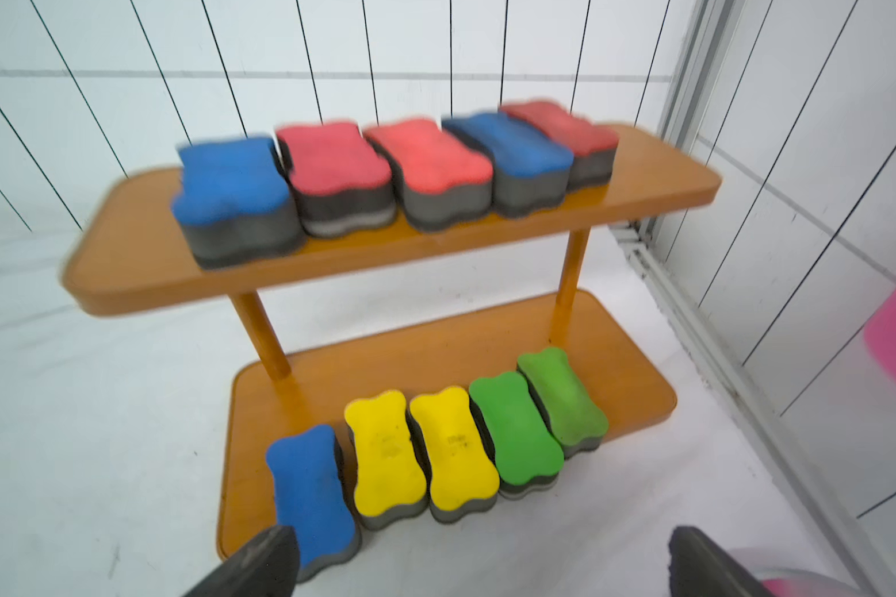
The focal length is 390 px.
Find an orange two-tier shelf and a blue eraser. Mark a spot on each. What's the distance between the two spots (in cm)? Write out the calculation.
Orange two-tier shelf: at (124, 270), depth: about 13.8 cm
Blue eraser: at (312, 490), depth: about 20.3 cm
Offset in the image plane: about 10.7 cm
Depth offset = 20.3 - 13.8 = 6.5 cm
Straight-line distance = sqrt(offset in the image plane^2 + depth offset^2) = sqrt(10.7^2 + 6.5^2) = 12.5 cm
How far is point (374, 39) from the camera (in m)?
0.368
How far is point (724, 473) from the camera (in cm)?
25.3
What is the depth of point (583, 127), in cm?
20.1
